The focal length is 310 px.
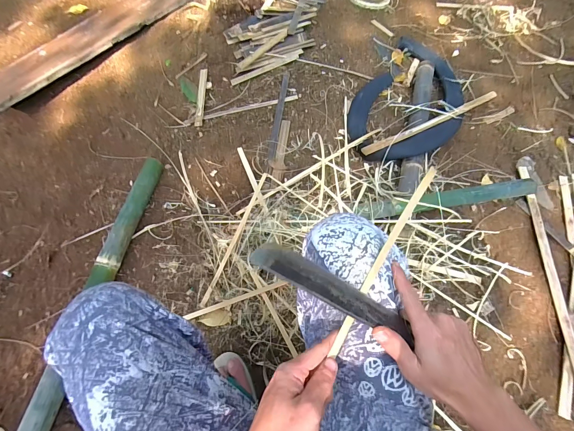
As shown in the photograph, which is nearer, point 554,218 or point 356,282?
point 356,282

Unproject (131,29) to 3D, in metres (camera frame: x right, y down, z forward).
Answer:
(-0.627, -0.750, 1.240)

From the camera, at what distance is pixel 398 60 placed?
122.8 centimetres

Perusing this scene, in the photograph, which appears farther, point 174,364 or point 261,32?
point 261,32

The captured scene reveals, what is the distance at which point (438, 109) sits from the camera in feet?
3.49

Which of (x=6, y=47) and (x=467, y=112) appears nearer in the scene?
(x=467, y=112)

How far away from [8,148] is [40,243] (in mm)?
427

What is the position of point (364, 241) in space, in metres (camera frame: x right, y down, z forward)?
(0.094, 0.032, 0.371)

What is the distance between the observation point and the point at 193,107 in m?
1.05

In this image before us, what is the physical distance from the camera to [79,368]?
344 mm

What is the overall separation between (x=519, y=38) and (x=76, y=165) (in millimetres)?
1840

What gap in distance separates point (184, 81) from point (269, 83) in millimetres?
314

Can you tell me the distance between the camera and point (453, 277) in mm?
817

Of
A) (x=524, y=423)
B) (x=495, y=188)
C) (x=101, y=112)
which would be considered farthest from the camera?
(x=101, y=112)

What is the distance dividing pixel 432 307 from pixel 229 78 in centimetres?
98.0

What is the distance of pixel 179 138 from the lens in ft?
3.32

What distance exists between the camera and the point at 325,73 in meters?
1.11

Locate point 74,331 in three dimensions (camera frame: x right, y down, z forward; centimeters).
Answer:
(-24.1, 13.1, 34.8)

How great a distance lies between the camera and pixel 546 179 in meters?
0.98

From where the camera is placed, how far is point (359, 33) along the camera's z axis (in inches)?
51.61

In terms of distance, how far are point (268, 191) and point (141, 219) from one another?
0.38 m

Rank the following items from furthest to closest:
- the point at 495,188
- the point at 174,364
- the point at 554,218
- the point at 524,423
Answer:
the point at 554,218 → the point at 495,188 → the point at 174,364 → the point at 524,423

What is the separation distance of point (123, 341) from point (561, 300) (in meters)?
0.98
